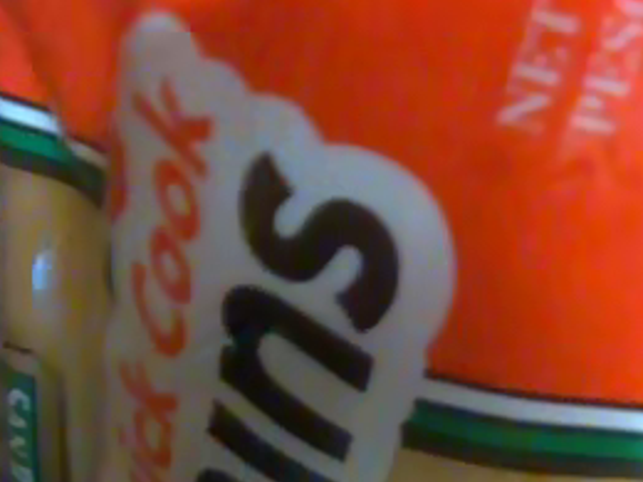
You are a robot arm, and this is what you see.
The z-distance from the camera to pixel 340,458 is 5.7 cm.
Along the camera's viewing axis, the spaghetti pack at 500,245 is 5.0 cm out.
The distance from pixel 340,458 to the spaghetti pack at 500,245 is 2.0 cm.
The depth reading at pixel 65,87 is 6.6 cm.
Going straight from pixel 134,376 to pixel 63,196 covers 1.7 cm.
